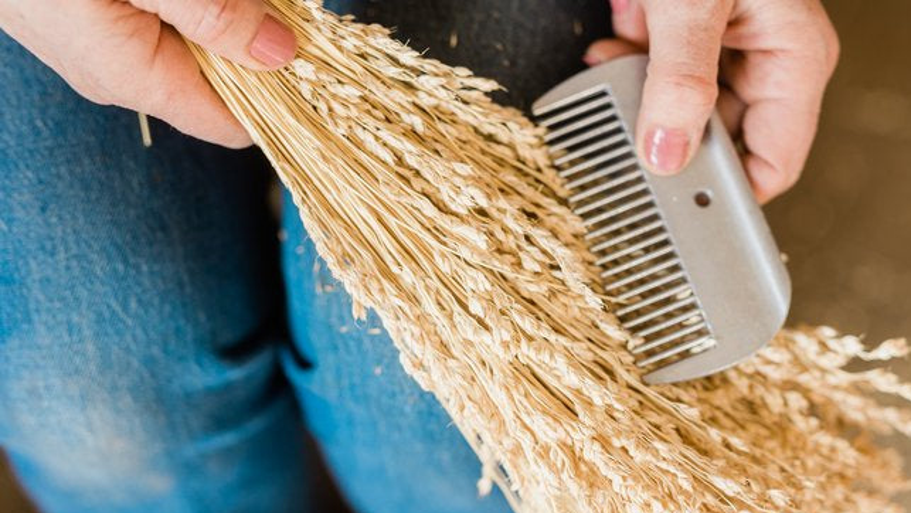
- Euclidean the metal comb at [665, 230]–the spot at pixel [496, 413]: 79 mm.
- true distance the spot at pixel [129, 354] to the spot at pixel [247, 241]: 58 mm.
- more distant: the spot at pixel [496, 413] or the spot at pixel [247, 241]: The spot at pixel [247, 241].
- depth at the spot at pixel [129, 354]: 442 mm.
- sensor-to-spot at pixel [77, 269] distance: 428 mm.
